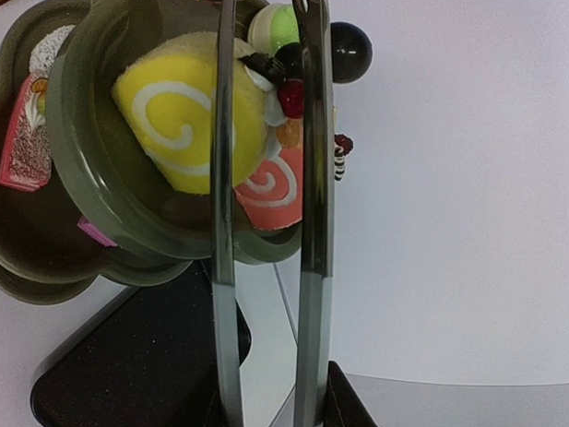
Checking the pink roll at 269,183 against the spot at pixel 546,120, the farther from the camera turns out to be the spot at pixel 546,120.
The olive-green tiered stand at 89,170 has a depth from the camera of 8.0 cm.
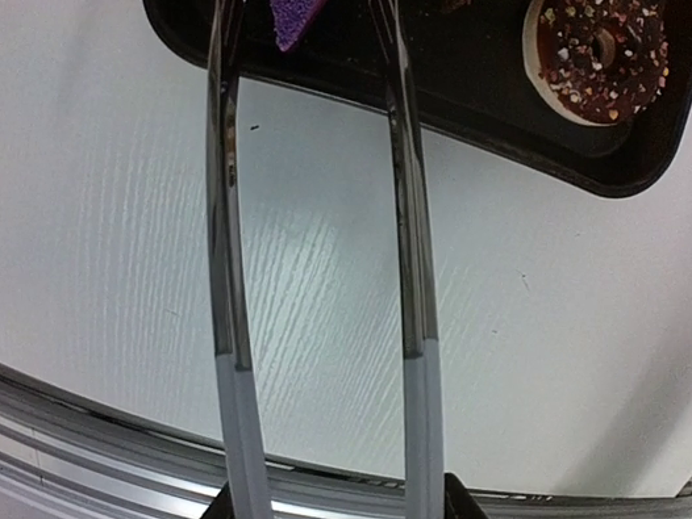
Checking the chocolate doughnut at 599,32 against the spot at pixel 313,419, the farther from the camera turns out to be the spot at pixel 313,419.
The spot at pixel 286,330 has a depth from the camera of 21.7 cm.
